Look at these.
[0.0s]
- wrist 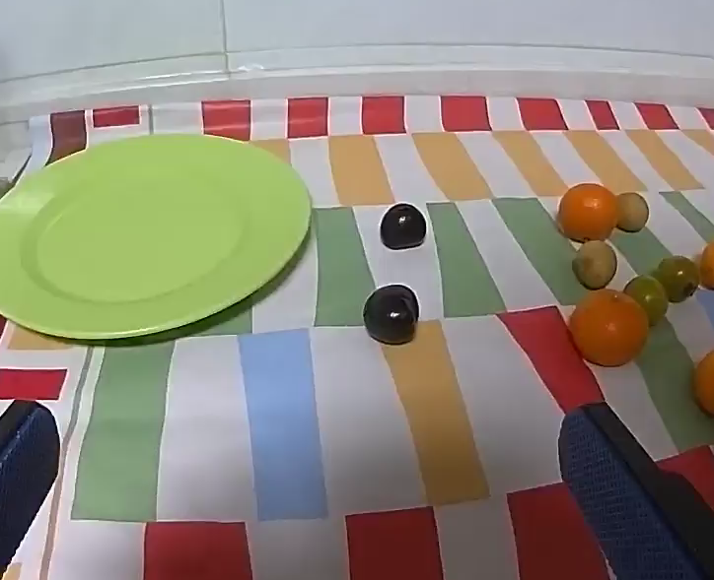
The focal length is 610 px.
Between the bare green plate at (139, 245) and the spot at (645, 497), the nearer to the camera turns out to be the spot at (645, 497).
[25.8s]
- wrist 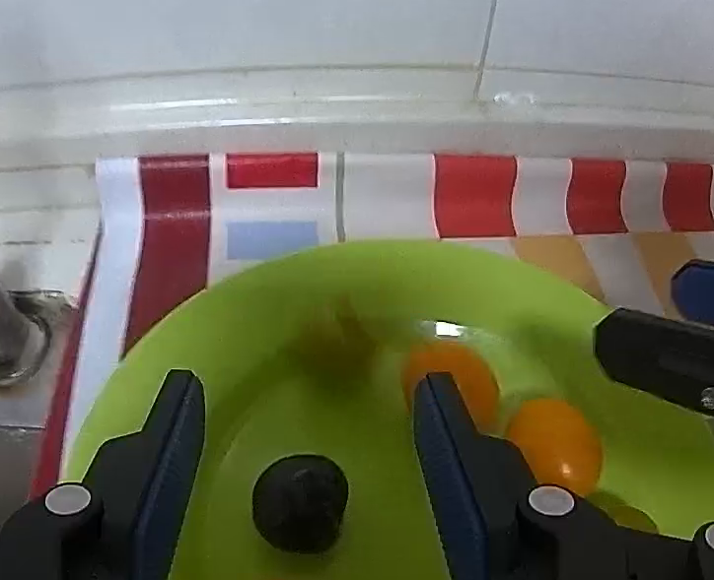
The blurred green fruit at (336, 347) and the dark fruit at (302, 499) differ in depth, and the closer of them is the dark fruit.
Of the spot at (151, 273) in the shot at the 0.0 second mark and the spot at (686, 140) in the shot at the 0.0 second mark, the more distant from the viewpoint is the spot at (686, 140) in the shot at the 0.0 second mark.
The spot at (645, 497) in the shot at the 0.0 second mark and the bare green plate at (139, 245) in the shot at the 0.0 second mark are 33.9 centimetres apart.
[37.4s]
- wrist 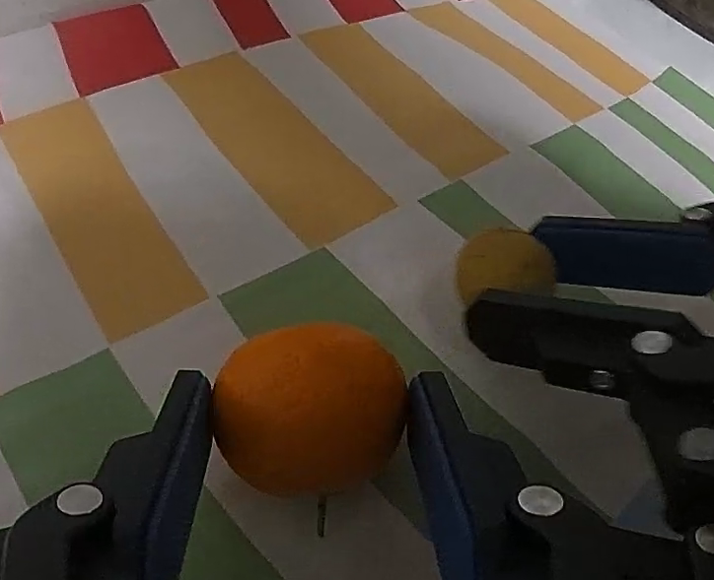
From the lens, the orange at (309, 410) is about 10.7 centimetres away.
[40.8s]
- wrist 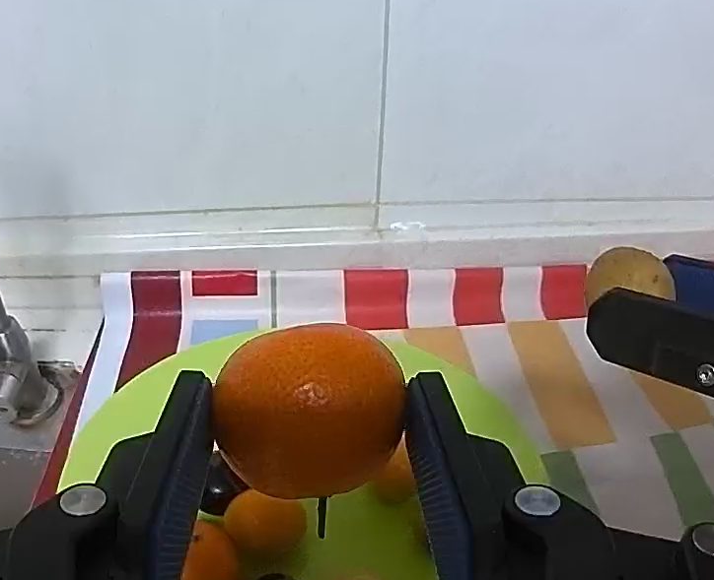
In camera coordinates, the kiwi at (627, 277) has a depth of 14.3 centimetres.
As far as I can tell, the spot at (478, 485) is 8.7 centimetres from the camera.
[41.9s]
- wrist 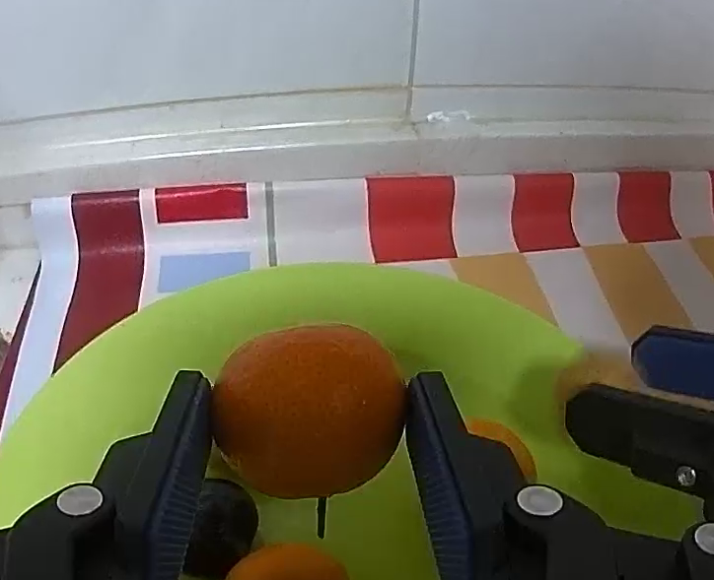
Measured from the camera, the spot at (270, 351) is 11.4 centimetres away.
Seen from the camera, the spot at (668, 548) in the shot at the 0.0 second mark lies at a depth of 7.1 centimetres.
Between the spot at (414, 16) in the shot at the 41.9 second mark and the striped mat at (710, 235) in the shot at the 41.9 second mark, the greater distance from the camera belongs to the striped mat at (710, 235) in the shot at the 41.9 second mark.
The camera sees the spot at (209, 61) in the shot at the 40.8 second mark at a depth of 31.6 centimetres.
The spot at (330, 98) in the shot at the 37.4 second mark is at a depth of 23.3 centimetres.
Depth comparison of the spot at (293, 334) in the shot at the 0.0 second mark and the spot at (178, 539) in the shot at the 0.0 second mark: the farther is the spot at (293, 334) in the shot at the 0.0 second mark.
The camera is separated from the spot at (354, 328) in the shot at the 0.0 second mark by 31.9 centimetres.
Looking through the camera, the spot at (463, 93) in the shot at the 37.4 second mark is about 25.7 centimetres away.
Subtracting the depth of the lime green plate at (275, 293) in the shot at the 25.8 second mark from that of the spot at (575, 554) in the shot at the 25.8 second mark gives -15.4 centimetres.
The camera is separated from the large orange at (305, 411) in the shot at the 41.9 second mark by 10.9 centimetres.
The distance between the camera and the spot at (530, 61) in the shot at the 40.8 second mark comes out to 34.1 centimetres.
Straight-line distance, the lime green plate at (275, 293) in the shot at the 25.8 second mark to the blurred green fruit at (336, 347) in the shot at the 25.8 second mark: 3.0 centimetres.
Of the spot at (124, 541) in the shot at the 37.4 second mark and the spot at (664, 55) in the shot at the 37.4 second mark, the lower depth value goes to the spot at (124, 541) in the shot at the 37.4 second mark.
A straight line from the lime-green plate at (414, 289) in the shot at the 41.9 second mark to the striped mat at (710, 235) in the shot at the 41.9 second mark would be 19.1 centimetres long.
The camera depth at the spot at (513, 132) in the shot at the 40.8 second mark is 36.8 centimetres.
